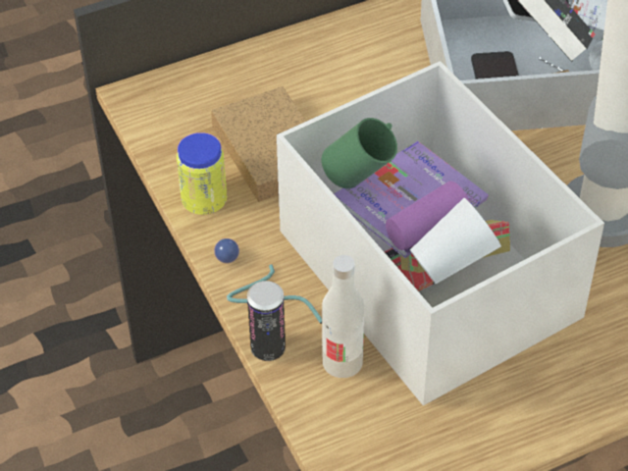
The bottle at (342, 322) — depth?
Around 2.06 m
From where this photo was taken, how far away is the box at (256, 136)?
Around 2.43 m
Work out how far the jar at (201, 174) is from the camera's viewpoint.
Around 2.29 m
Tell me how far into the scene the ball at (227, 250) sits, measured from the camera.
Around 2.28 m
